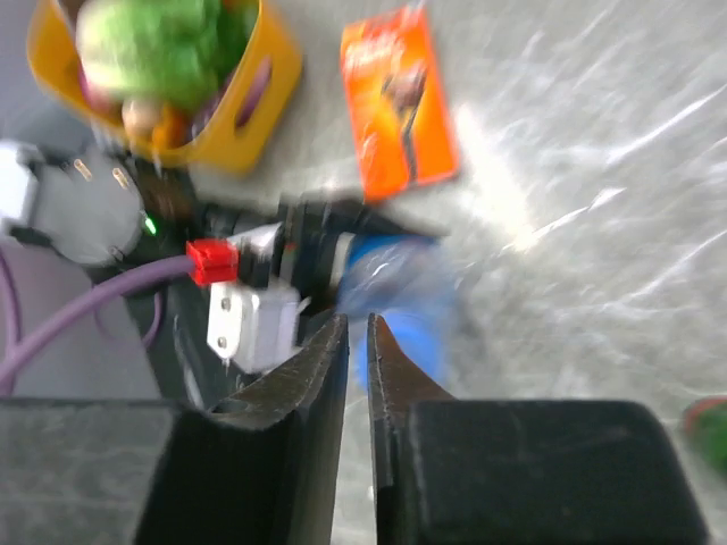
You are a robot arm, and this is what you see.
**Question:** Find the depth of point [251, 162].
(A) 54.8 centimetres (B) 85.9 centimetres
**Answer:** A

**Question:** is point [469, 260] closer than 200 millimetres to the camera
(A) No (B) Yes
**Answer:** A

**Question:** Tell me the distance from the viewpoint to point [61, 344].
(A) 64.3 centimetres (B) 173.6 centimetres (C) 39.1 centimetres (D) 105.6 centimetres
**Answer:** A

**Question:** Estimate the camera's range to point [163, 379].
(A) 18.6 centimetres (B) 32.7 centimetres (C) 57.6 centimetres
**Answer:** C

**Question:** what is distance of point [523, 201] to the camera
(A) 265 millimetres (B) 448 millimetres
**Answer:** B

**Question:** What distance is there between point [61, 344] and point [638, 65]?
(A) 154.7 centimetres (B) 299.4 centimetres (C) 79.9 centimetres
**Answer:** C

